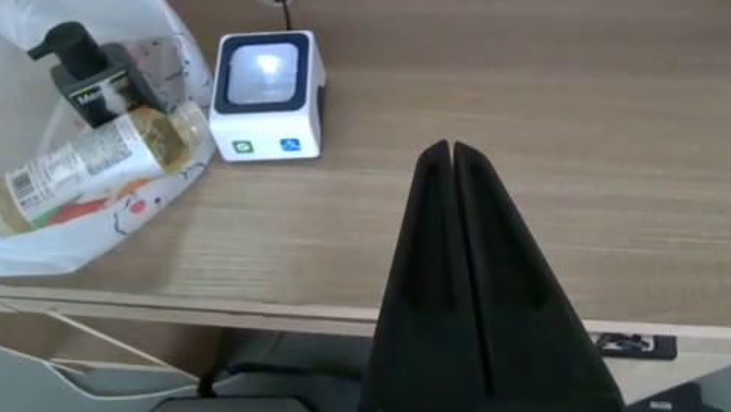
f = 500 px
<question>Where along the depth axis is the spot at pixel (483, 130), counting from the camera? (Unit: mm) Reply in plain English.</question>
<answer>I'd estimate 485 mm.</answer>
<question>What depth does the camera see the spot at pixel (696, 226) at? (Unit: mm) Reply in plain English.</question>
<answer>Its depth is about 420 mm.</answer>
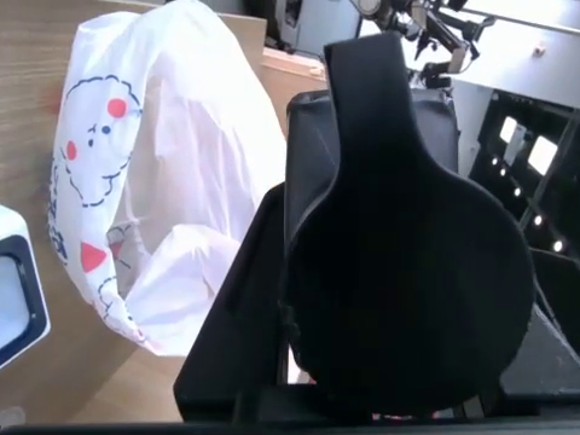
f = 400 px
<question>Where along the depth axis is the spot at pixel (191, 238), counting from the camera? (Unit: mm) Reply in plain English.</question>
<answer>I'd estimate 497 mm.</answer>
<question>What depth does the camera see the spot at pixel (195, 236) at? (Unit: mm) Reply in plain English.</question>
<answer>Its depth is about 497 mm.</answer>
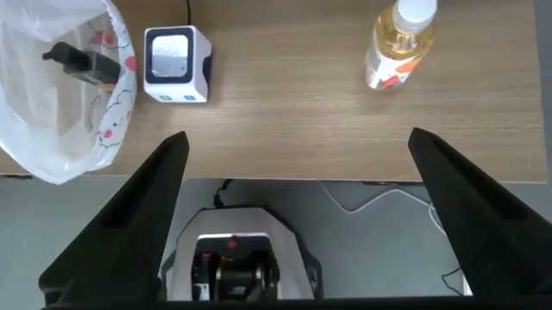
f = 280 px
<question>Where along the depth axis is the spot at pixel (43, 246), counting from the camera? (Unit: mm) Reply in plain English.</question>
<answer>I'd estimate 1337 mm.</answer>
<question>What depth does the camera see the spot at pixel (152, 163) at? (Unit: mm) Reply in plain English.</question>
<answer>Its depth is about 96 mm.</answer>
